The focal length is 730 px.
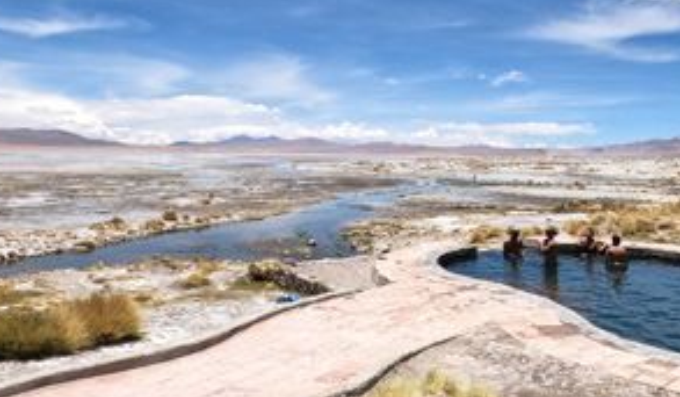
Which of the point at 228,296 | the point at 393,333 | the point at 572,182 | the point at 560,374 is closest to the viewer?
the point at 560,374

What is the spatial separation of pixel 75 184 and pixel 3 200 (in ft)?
69.7

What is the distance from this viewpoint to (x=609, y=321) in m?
13.6

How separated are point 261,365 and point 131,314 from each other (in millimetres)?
3371

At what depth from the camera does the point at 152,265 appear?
2184 cm

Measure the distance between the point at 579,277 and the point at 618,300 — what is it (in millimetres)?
2509

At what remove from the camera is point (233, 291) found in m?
16.4

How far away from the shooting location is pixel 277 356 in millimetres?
10467

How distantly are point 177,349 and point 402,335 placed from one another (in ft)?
10.6

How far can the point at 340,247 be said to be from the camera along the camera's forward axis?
28337mm

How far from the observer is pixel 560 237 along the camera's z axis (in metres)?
21.8

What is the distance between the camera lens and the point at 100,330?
12188mm

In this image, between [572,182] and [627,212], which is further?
[572,182]

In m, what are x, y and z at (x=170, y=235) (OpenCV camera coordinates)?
(-7.16, 1.59, 33.18)

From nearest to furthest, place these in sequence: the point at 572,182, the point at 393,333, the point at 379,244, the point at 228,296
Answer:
the point at 393,333
the point at 228,296
the point at 379,244
the point at 572,182

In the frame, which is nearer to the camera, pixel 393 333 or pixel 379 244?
pixel 393 333

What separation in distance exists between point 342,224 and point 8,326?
1016 inches

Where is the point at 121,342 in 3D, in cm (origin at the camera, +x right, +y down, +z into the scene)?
(-338, 227, 1229)

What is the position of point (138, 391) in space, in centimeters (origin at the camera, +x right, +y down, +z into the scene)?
(-234, 228, 922)

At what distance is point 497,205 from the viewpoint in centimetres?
4511

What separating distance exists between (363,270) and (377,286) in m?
3.47

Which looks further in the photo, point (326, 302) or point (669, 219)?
point (669, 219)

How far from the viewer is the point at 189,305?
1516cm
